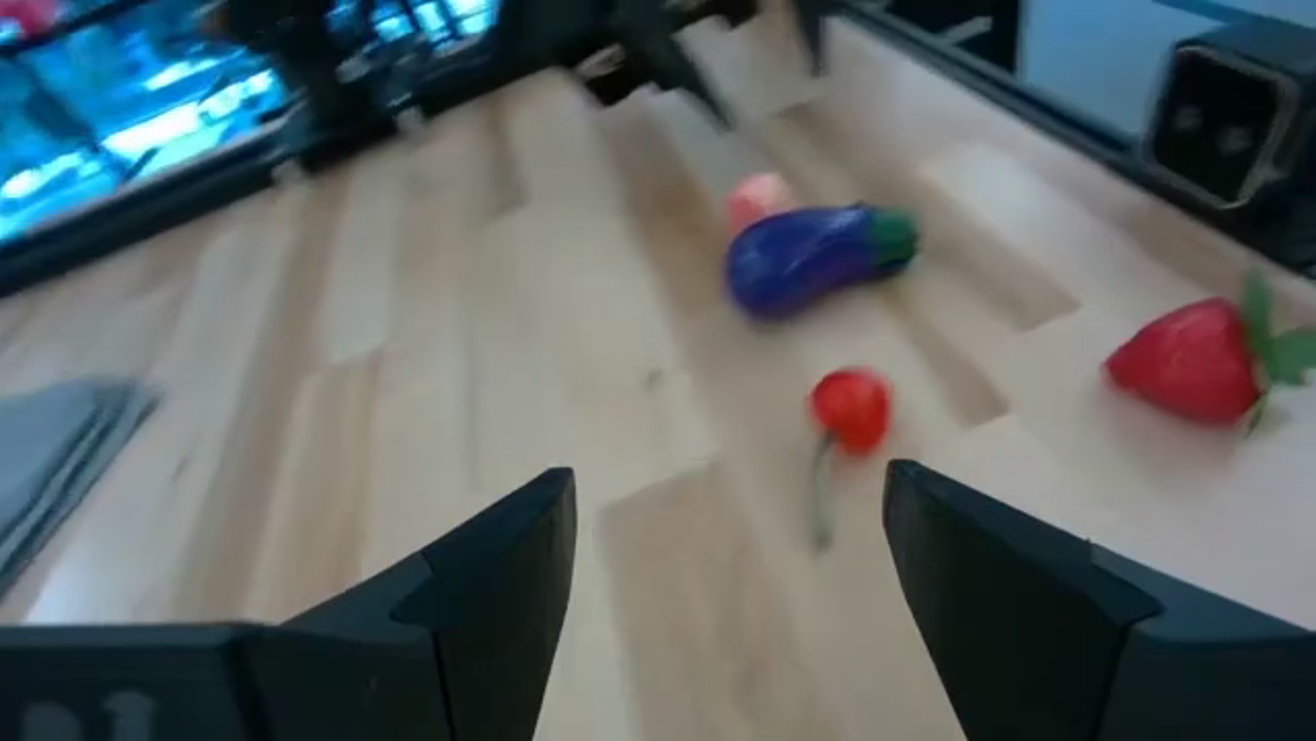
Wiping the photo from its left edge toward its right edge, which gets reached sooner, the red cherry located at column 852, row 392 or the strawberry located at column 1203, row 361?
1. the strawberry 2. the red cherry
2. the red cherry
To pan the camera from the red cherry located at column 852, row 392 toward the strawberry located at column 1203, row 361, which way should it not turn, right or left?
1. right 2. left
2. left
